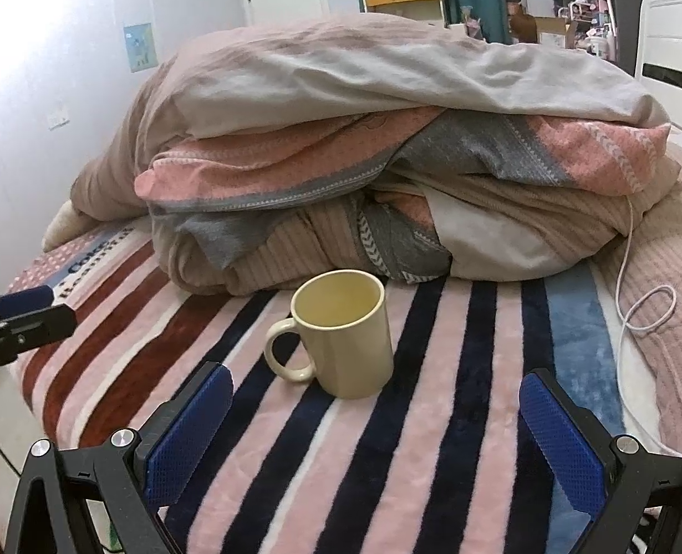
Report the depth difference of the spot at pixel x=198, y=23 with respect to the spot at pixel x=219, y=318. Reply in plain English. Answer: My estimate is 71.7 inches.
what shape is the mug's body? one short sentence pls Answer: It's roughly a cylinder, a bit narrower toward the bottom.
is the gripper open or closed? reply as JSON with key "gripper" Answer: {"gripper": "open"}
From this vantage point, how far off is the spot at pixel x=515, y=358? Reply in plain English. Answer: 11.5 inches.
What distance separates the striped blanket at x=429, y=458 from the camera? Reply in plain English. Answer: 9.3 inches.
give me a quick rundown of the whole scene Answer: A pale yellow mug stands on a bed with a striped plush cover. Behind it is a big folded heap of bedding in beige, grey and coral, with a white cable hanging down on the right. Gripper jaws with blue pads show at the bottom, and there's a pale wall on the left and some clutter in the background.
